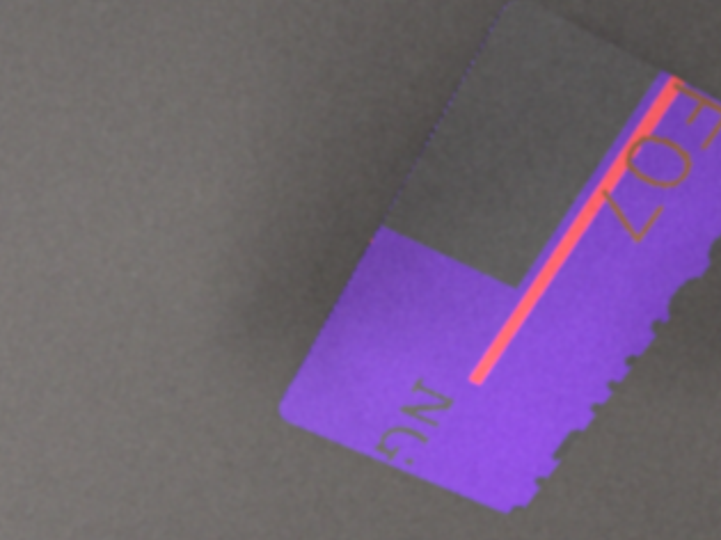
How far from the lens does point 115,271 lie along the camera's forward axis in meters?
0.125

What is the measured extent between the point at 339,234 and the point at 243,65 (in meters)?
0.033

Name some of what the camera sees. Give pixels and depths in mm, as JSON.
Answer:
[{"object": "card", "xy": [529, 259], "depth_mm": 127}]

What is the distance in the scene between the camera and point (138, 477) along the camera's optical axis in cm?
14.4

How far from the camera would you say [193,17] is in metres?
0.108

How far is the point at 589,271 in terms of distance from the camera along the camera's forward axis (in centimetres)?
12.8

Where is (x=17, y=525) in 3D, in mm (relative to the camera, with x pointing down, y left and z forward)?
(53, 72, 148)

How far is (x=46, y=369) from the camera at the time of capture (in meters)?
0.133

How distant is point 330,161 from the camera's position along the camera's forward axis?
11.8cm

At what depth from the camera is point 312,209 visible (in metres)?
0.122

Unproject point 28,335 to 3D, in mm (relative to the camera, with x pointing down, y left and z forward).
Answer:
(12, 62, 130)

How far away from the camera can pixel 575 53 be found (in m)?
0.112
